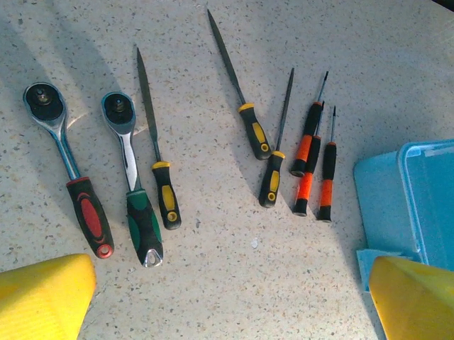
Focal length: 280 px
Q: If this photo were mirrored horizontally, on which side of the gripper would the green-handled ratchet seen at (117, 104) appear, left or right?
A: right
Q: To put the green-handled ratchet dead centre, is aiming the camera a bit more to the left the correct fix?
A: yes
